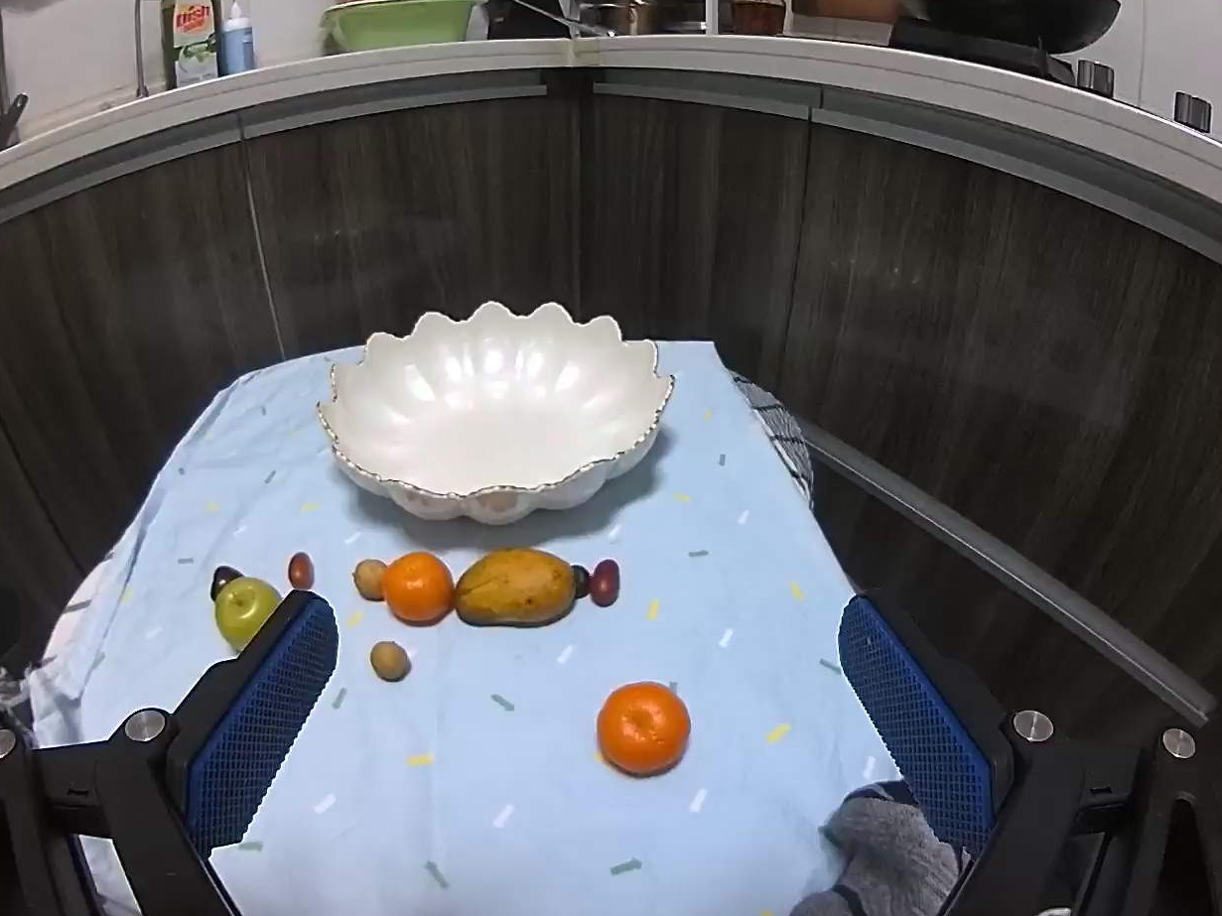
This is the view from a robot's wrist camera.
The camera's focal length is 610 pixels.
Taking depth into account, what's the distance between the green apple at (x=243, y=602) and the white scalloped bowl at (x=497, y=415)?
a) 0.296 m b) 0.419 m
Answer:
a
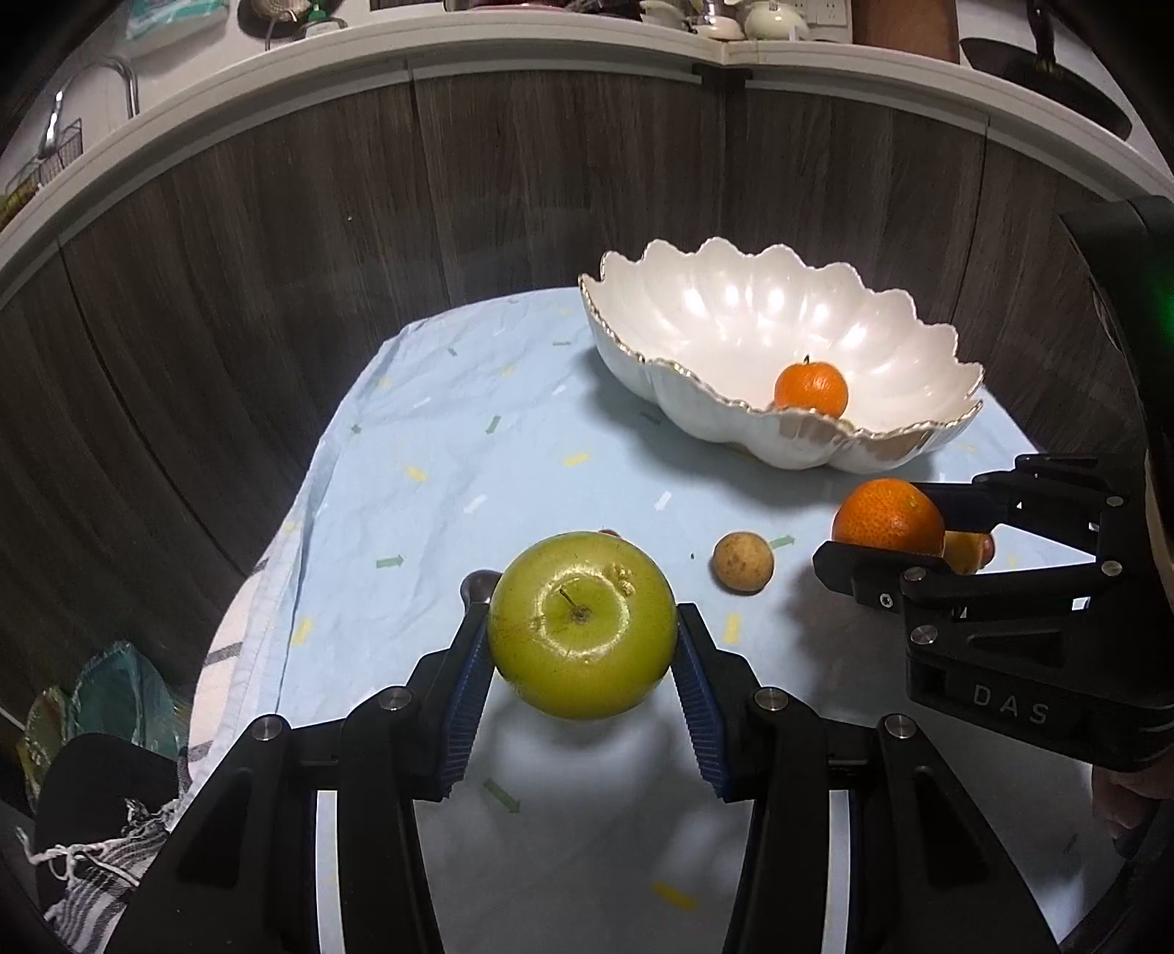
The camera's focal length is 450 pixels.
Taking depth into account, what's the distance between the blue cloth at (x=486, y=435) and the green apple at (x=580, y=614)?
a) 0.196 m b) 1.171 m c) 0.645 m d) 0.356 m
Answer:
a
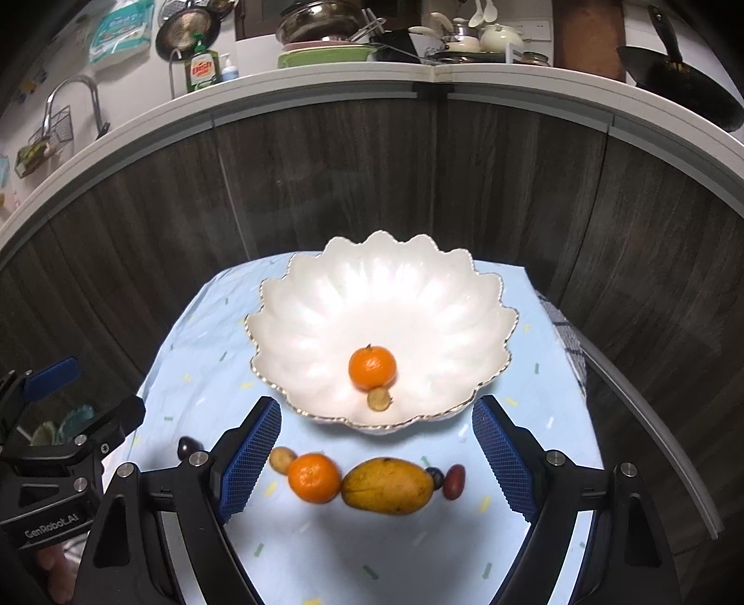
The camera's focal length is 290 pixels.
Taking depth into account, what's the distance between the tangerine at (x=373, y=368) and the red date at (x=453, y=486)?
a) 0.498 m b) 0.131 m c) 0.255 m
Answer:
b
